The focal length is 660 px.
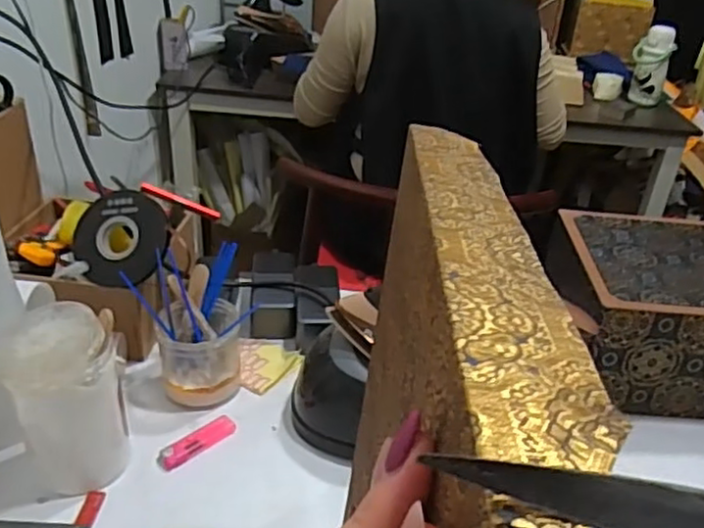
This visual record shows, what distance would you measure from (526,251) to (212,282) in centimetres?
54.8

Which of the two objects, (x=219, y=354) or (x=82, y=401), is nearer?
(x=82, y=401)

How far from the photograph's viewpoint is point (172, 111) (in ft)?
5.401

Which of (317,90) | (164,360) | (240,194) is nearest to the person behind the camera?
(164,360)

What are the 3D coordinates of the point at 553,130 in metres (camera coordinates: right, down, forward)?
(0.427, -0.282, 1.380)

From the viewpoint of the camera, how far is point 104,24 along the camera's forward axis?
1364 millimetres

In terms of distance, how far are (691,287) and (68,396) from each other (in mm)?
619

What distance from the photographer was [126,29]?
146.3 centimetres

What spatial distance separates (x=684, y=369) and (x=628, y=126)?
1.149 meters

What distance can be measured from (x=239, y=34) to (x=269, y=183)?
1.357ft

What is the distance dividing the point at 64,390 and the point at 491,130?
1001mm

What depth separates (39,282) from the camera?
0.699 meters

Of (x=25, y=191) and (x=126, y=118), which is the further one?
(x=126, y=118)

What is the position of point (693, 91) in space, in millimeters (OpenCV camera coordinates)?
(1110, -561, 2085)

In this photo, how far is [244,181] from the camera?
195.5cm

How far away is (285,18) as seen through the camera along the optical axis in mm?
1837

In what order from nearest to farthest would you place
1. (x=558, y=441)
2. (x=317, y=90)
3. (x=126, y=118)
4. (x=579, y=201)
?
(x=558, y=441), (x=317, y=90), (x=126, y=118), (x=579, y=201)

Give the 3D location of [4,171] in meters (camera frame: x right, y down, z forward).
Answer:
(-0.386, -0.102, 0.780)

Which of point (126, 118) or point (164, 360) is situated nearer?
point (164, 360)

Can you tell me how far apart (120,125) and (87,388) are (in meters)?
1.085

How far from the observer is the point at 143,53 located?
1.575 m

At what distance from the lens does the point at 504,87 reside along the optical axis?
129.9cm

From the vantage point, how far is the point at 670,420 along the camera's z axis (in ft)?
2.363
